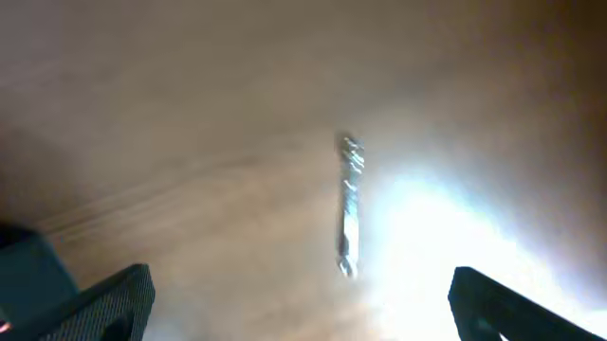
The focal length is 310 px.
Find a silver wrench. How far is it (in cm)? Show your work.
Pixel: (348, 203)
Endpoints: (349, 133), (349, 277)
Size in the image = 277 - 133 = 144 px
Real size ≈ 18.1 cm
Distance from the camera = focal length · real size / size in the image = 310 · 18.1 / 144 = 39.0 cm
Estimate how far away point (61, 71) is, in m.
0.321
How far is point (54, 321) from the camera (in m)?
0.061
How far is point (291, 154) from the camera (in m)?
0.351
